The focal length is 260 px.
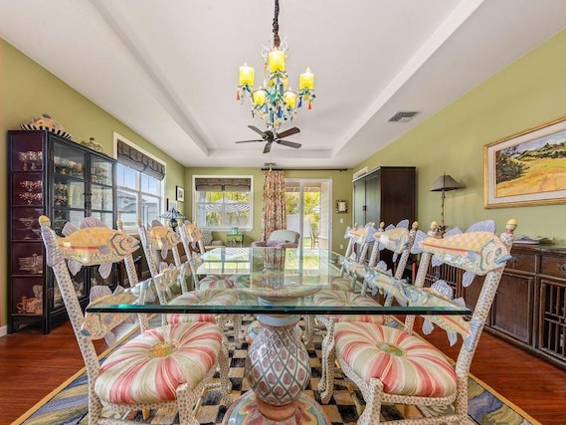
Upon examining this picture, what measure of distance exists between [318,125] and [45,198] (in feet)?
12.6

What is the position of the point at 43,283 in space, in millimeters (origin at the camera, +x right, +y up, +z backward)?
(-2077, -611, -2170)

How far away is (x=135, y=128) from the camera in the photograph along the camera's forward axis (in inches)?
160

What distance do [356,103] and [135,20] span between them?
272 centimetres

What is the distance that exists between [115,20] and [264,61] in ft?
4.36

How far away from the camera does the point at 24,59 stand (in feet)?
7.43

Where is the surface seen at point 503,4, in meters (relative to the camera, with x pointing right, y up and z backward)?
(1.45, 1.37, -1.81)

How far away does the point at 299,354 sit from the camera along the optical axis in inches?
49.7

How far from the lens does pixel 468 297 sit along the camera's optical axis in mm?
2745

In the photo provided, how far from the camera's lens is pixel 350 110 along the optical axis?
393 centimetres

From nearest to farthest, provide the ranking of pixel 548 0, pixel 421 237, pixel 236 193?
pixel 421 237 < pixel 548 0 < pixel 236 193

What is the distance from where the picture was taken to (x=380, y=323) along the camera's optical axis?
5.23ft

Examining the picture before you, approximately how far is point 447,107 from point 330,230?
13.4 ft

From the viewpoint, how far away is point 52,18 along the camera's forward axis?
1.83 m

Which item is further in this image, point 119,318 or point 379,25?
point 379,25

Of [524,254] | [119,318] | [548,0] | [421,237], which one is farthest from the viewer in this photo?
[524,254]

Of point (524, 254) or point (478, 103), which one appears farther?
point (478, 103)

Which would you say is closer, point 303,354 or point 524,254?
point 303,354

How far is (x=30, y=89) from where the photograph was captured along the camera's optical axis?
2.32m

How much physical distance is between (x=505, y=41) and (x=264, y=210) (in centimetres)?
534

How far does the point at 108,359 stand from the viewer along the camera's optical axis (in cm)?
100

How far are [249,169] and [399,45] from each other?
4.91 meters

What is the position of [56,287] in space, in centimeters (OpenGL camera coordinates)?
(-209, -69, -232)
